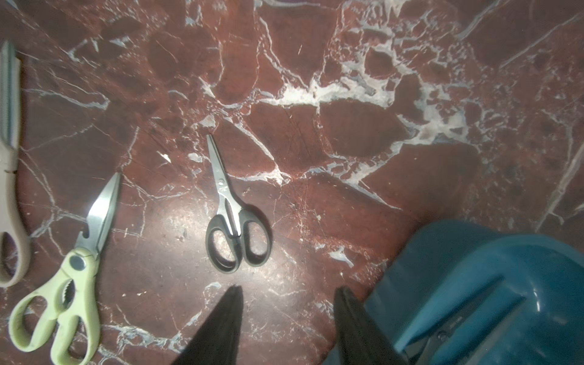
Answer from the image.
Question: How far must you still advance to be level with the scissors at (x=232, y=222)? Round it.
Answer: 9 cm

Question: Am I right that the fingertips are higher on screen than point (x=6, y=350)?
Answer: Yes

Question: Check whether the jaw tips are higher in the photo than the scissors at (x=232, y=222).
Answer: No

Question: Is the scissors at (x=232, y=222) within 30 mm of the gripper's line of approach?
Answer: No

